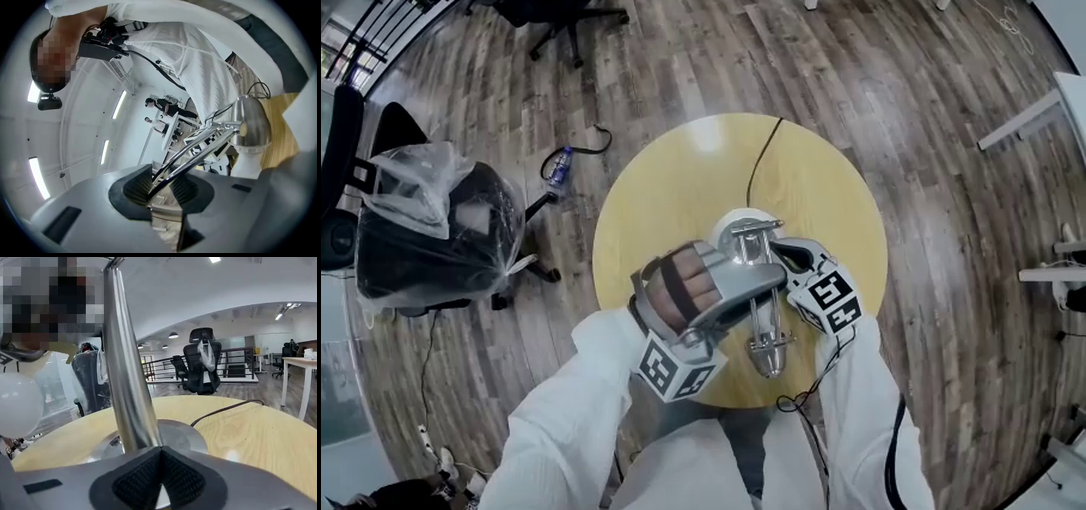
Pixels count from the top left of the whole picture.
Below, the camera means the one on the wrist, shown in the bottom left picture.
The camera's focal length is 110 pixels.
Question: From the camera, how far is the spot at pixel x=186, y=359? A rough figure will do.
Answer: The depth is 145 cm.

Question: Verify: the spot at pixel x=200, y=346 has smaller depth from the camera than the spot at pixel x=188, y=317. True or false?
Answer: true

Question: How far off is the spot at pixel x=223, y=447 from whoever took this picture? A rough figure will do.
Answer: Close to 14 cm.

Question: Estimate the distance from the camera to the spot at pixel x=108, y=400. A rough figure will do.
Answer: About 90 cm from the camera.

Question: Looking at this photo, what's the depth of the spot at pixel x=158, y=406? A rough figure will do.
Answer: That's 36 cm.

